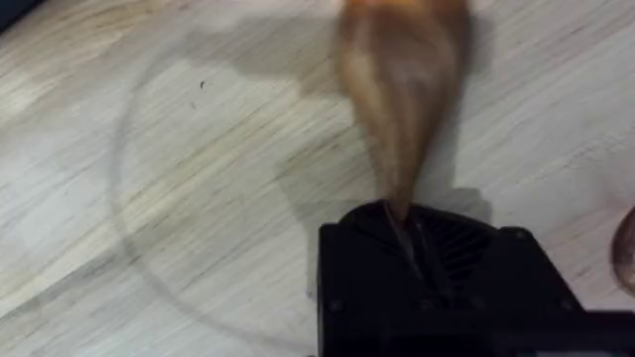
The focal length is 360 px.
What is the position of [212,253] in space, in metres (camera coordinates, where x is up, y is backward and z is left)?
(-0.043, -0.219, 0.062)

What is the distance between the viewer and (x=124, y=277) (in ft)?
0.74

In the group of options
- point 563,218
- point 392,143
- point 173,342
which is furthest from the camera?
point 173,342

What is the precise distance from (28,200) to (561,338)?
26.8 cm

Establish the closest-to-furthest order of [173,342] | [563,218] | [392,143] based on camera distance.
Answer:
[392,143] < [563,218] < [173,342]

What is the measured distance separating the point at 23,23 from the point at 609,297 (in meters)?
0.37

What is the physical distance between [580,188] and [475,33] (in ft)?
0.35

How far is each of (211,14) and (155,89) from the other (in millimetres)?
51

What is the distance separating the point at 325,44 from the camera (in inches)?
7.56

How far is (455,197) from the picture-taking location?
0.21 m

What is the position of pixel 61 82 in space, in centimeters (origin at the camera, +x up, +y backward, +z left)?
(5.5, -20.1, 14.1)

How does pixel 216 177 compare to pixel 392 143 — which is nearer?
pixel 392 143

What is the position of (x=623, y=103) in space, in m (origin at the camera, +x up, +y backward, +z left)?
(0.042, -0.193, -0.165)

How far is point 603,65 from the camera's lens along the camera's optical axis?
19.0 cm

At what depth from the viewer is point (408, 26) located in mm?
182

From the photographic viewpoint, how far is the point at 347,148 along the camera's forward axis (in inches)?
8.00

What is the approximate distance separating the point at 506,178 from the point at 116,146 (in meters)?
0.22

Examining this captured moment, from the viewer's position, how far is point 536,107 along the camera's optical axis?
19.5 cm

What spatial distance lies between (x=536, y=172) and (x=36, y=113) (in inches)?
11.20

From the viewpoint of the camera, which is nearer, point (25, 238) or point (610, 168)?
point (610, 168)

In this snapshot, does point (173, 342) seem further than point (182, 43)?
Yes

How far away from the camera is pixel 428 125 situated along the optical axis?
0.611 feet

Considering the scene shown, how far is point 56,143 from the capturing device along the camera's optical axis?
8.21 inches
